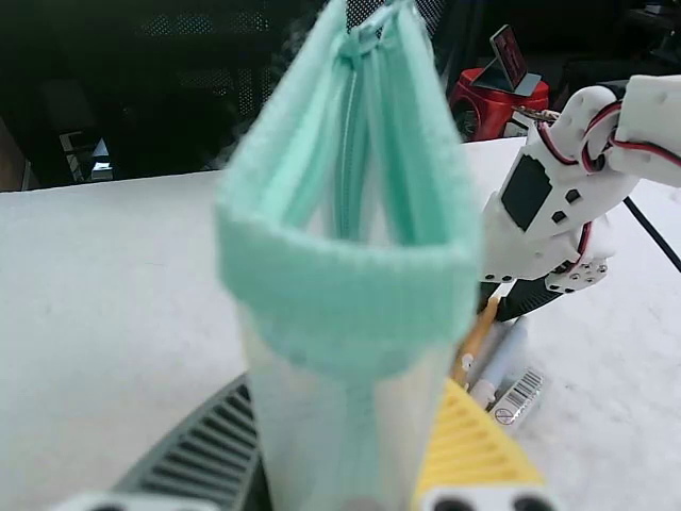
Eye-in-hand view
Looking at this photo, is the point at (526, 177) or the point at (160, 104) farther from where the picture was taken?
The point at (160, 104).
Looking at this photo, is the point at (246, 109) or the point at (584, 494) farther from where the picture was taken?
The point at (246, 109).
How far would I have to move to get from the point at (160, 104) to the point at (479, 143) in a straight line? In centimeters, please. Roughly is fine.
37 cm.
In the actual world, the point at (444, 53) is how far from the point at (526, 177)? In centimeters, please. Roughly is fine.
42 cm.
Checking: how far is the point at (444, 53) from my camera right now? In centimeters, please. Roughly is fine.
61 cm.
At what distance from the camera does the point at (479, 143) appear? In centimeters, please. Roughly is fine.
56 cm.
